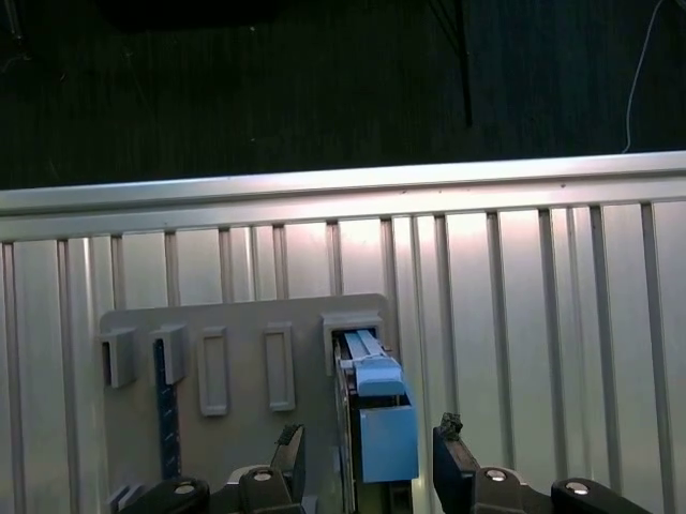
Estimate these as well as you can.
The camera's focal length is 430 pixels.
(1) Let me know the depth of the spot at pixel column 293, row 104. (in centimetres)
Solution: 112.1
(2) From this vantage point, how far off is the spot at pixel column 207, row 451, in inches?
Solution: 11.7
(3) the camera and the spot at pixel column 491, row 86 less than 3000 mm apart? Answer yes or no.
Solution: yes
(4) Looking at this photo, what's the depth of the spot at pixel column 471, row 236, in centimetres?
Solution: 31.5
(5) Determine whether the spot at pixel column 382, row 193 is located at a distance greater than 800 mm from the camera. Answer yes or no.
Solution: no
